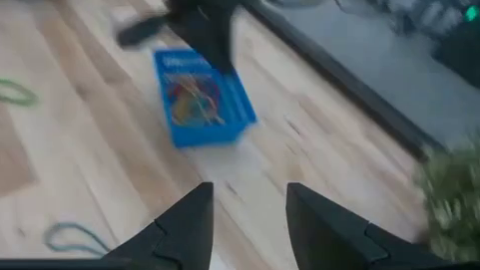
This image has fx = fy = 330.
* **remaining fingertip advance to the blue basket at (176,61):** 40 cm
* **the blue basket lateral position vs fingertips:** 8 cm left
